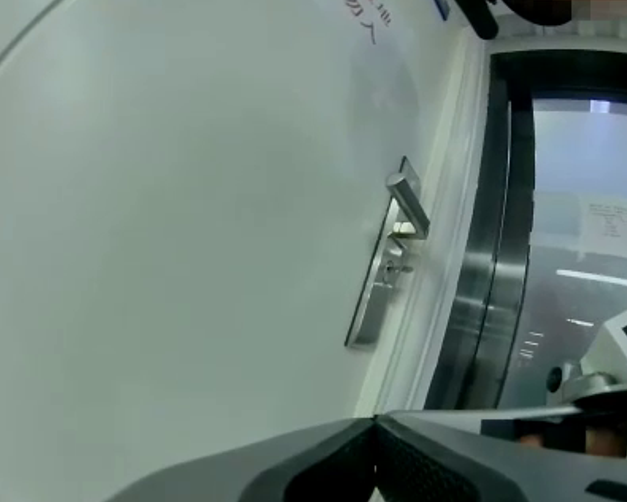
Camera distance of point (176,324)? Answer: Estimated at 7.2 inches.
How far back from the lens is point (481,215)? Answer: Somewhere near 25.9 inches.
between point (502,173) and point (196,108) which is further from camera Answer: Point (502,173) lies farther out.
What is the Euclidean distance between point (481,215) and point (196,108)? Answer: About 30.8 inches apart.
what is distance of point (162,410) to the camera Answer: That's 6.5 inches.
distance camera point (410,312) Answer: 15.0 inches from the camera.
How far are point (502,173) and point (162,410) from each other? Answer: About 41.9 inches apart.
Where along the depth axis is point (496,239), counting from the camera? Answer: Somewhere near 25.0 inches.
